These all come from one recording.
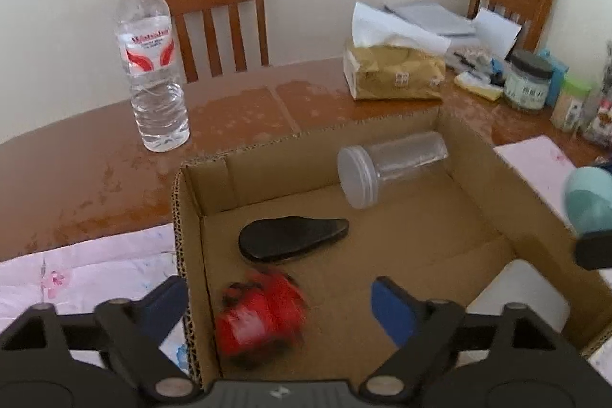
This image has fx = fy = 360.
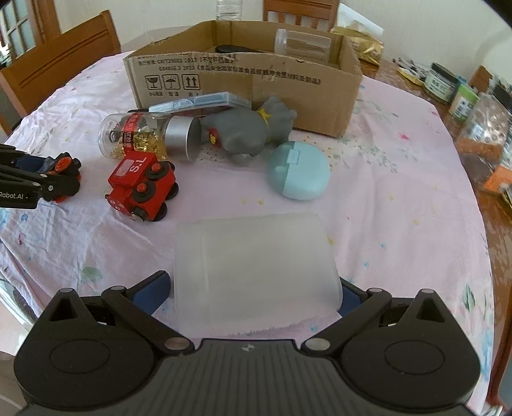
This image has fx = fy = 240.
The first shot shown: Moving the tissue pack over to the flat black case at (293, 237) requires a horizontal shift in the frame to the left.
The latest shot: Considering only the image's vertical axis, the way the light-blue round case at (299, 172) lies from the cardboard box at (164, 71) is down.
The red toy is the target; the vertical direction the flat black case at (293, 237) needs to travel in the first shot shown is down.
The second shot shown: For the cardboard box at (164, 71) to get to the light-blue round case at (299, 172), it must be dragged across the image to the right.
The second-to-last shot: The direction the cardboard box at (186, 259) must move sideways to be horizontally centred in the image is right.
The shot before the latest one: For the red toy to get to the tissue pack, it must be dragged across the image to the right.
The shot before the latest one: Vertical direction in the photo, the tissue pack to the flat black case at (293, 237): down.
